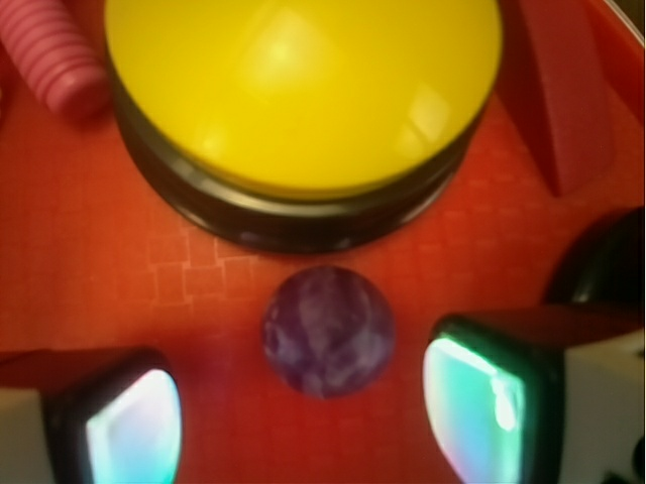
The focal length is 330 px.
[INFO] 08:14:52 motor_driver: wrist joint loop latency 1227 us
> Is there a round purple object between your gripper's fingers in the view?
Yes, a round purple object with a marbled look sits between them.
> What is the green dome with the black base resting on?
The dome with the black base is actually yellow, and it's resting on a red textured surface.
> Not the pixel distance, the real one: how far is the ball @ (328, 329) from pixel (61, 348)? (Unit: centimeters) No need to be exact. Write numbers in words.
Seven centimetres
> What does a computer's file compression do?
It encodes data so that it takes up less storage space.
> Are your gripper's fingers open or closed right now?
Open, spread apart
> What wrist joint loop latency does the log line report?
The log line reports a wrist joint loop latency of 1227 us.
